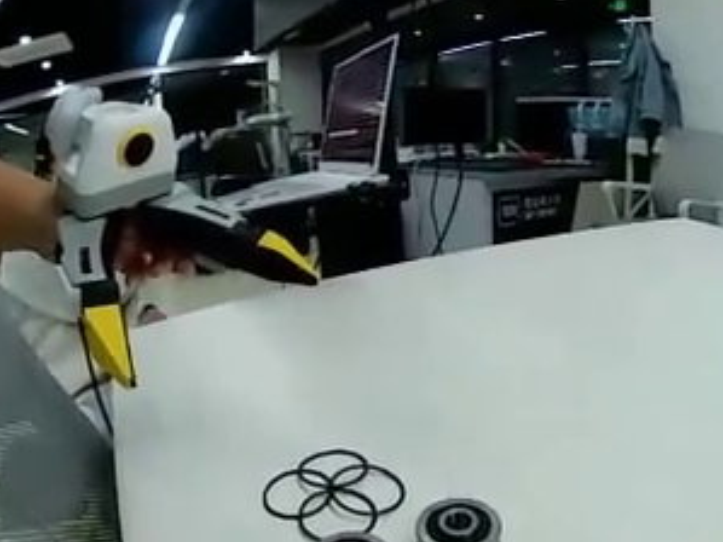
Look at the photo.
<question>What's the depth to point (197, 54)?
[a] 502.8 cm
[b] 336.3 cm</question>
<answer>a</answer>
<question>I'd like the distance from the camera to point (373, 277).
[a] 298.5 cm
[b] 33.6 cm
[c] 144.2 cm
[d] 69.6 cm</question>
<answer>d</answer>
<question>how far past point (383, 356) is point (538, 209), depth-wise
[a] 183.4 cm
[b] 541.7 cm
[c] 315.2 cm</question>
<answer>a</answer>
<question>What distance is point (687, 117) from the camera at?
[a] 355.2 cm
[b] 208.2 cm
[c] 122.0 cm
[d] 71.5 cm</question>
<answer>b</answer>
